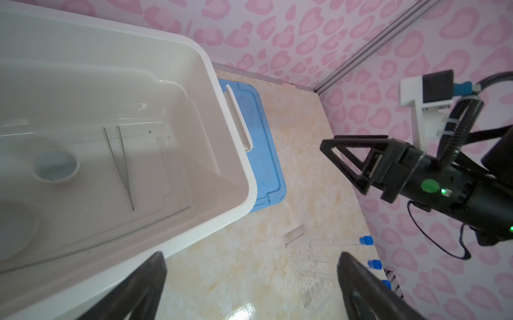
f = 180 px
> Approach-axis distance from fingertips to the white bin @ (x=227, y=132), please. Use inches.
Roughly 6.5 inches.
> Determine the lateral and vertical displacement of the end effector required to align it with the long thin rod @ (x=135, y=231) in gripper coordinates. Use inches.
The sideways and vertical offset from the gripper's axis to the long thin rod @ (x=135, y=231) is 7.1 inches left and 5.3 inches down.
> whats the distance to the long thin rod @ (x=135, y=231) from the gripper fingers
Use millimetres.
The fingertips are 269 millimetres from the long thin rod @ (x=135, y=231).
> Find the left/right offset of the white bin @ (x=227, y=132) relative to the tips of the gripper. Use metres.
Roughly 0.027 metres left for the white bin @ (x=227, y=132).
